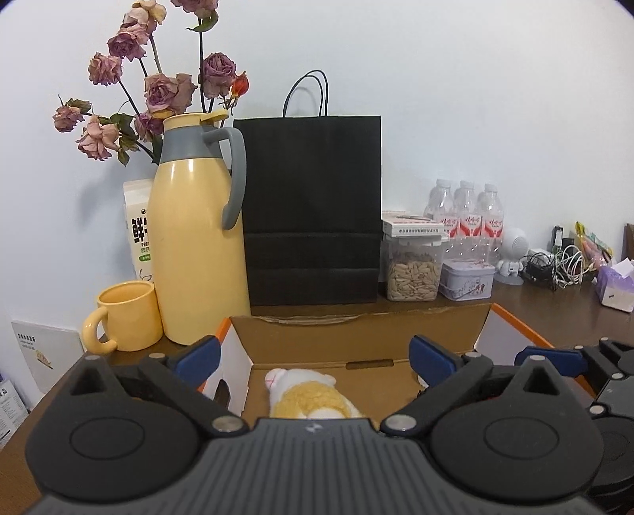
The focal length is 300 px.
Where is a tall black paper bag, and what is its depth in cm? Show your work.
Pixel: (313, 206)
Edge pixels: (306, 117), (312, 303)
Span in pixels = sqrt((312 - 306)^2 + (303 - 117)^2) = 186 px
Physical span: about 32.1 cm
Distance = focal length * physical span / span in pixels = 300 * 32.1 / 186 = 51.8 cm
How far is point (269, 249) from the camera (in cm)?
49.9
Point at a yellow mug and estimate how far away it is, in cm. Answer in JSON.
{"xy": [127, 315], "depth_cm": 33.6}
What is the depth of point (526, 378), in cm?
6.9
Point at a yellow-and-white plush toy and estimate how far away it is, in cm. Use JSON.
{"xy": [309, 392], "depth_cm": 17.8}
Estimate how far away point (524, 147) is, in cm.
56.0
